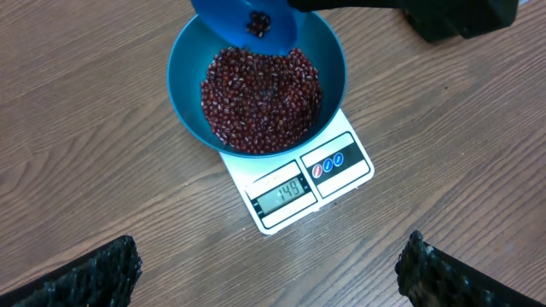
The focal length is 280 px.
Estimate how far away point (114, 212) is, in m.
0.330
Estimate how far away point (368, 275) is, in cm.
31.6
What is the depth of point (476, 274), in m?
0.068
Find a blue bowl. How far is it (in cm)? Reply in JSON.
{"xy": [200, 43], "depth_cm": 29.2}
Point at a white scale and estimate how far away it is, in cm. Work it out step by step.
Position in the image: (291, 182)
Edge pixels: (241, 196), (356, 137)
Span in pixels = √((356 - 241)² + (196 - 137)²) = 129 px
Actual span ≈ 15.3 cm
Depth = focal length × actual span / span in pixels = 280 × 15.3 / 129 = 33.2 cm
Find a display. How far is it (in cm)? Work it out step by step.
Position in the image: (279, 196)
Edge pixels: (261, 206), (300, 184)
Span in pixels = √((300 - 261)² + (206 - 184)²) = 45 px
Actual span ≈ 5.2 cm
Depth = focal length × actual span / span in pixels = 280 × 5.2 / 45 = 32.4 cm
